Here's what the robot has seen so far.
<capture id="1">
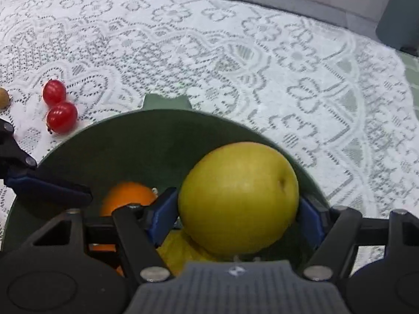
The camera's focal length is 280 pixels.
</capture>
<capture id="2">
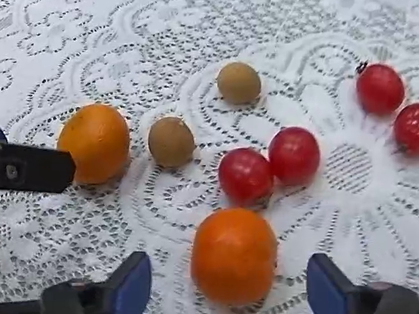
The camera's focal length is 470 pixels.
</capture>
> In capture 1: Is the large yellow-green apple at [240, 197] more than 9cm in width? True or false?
false
